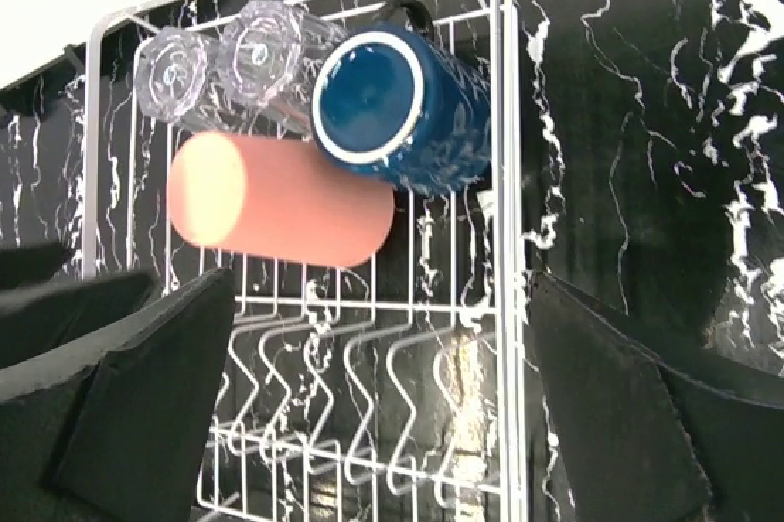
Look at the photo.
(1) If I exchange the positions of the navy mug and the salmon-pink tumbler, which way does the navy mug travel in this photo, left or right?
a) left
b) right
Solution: a) left
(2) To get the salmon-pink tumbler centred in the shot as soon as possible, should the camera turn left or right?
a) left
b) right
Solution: a) left
